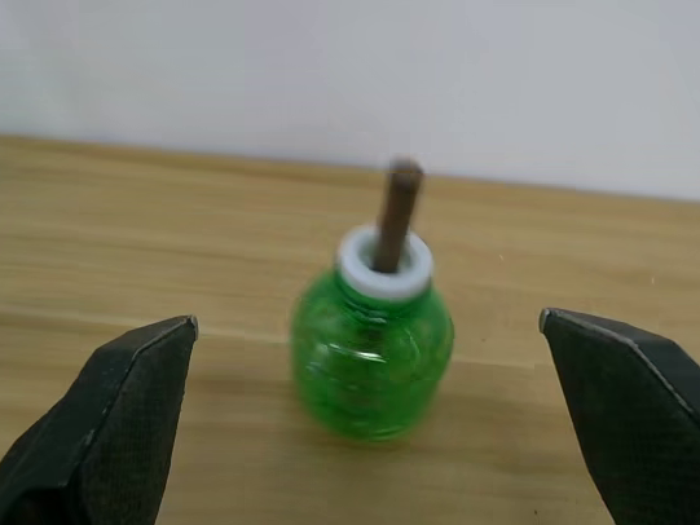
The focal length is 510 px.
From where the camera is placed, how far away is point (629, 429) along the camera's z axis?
2.89 inches

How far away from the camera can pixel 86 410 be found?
62 millimetres

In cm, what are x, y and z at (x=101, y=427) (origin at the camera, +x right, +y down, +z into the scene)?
(-3.1, 2.0, 6.0)

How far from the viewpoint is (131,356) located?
72 mm

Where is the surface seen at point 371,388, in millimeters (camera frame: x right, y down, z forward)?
(5, 29, 113)

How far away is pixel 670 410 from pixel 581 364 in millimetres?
22

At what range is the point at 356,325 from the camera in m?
0.11

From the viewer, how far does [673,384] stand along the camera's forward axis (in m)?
0.07

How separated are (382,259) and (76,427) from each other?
0.07m

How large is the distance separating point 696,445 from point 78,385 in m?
0.08

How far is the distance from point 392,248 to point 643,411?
0.05m

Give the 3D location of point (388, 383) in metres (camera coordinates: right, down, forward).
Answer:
(0.009, 0.027, 0.112)

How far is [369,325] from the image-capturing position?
11.0cm

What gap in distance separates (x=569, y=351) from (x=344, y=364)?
0.151 ft

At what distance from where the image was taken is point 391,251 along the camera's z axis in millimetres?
104

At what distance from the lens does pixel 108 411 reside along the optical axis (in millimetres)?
62

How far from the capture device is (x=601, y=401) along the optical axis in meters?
0.08
